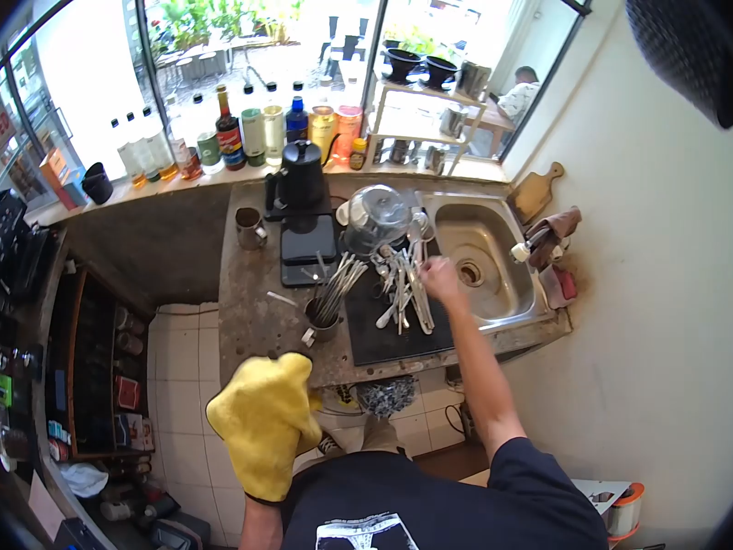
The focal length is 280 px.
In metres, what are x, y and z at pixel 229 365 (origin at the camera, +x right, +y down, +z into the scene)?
(-0.300, 0.199, 0.543)

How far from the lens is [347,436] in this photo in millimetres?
1211

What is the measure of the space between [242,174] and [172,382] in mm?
1164

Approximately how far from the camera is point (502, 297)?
886 millimetres

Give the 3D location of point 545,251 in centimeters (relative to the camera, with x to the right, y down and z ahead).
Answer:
(52.1, -6.9, 69.4)

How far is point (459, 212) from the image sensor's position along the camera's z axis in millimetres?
918

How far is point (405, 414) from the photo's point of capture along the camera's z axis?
132.7 cm

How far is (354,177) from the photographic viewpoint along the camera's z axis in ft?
2.850

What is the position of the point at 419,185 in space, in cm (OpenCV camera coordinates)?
(17.6, -30.0, 89.5)

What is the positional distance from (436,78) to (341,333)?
708mm

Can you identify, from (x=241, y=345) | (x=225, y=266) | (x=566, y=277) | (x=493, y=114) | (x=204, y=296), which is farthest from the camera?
(x=493, y=114)

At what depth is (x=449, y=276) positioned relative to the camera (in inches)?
19.78

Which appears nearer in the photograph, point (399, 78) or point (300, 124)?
point (399, 78)

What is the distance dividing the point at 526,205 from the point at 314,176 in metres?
0.716

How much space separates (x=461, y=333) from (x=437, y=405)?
1070 millimetres

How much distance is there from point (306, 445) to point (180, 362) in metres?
1.220

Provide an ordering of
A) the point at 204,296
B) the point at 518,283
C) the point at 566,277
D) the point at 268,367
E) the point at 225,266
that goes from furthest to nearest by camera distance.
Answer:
the point at 204,296
the point at 518,283
the point at 566,277
the point at 225,266
the point at 268,367

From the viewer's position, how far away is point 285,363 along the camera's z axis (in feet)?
1.277

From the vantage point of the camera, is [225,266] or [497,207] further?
[497,207]

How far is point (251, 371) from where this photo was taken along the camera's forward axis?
39.3 cm

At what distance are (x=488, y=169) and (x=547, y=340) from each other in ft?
2.192

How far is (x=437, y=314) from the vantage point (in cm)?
67.0

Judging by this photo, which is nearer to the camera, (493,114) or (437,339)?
(437,339)
